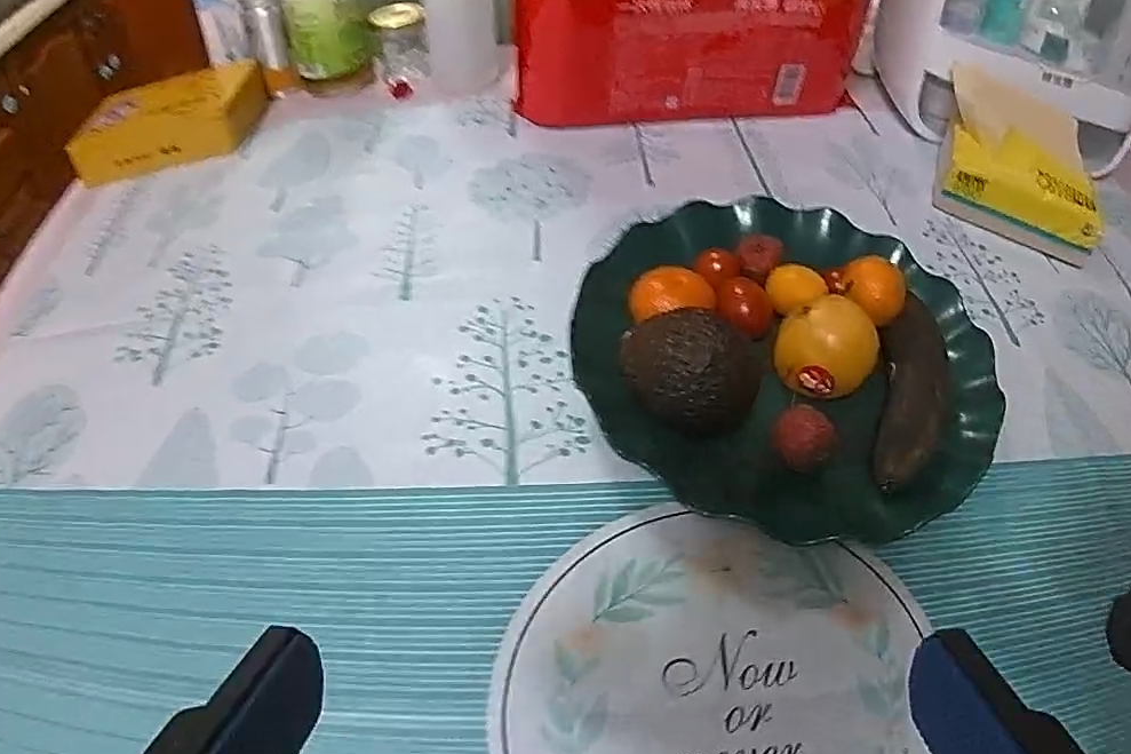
Query: Does the avocado at [691, 370] measure less than 3.8 cm from side to side? Reply YES or NO.
Result: NO
Query: depth of the avocado at [691, 370]
Report lengths in centimeters.
Result: It's about 31.2 cm away.
Query: Which one's nearer, the dark green scalloped plate or the yellow box at [189, 117]?
Result: The dark green scalloped plate, by the look of it.
